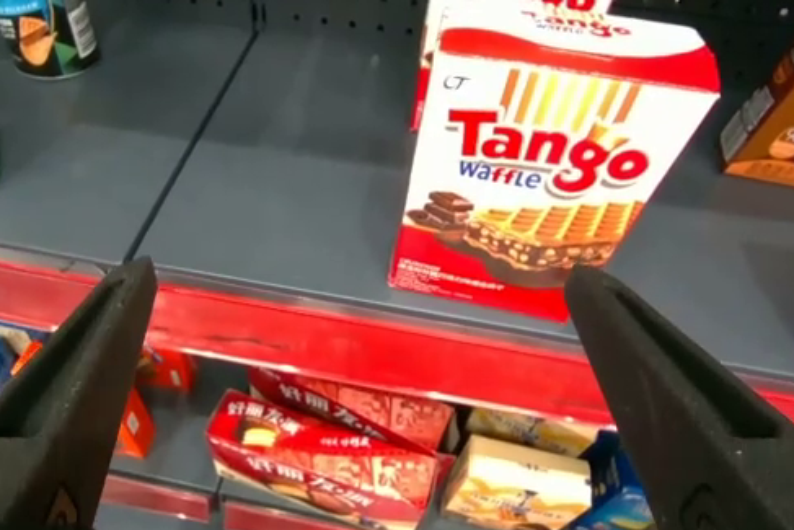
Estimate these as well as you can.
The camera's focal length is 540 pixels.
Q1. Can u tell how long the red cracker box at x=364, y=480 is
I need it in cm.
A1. 24.5 cm

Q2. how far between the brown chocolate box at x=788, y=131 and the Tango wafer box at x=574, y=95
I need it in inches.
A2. 10.3 in

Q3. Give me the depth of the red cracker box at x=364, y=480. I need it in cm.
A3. 56.2 cm

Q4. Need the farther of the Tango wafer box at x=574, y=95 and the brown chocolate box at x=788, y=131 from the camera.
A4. the brown chocolate box

